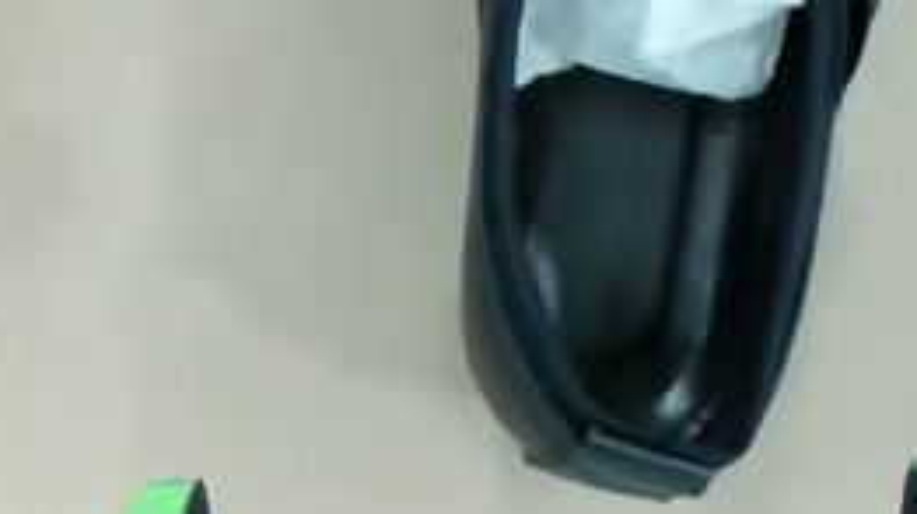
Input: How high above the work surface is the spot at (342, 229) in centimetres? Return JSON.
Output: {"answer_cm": 0.0}
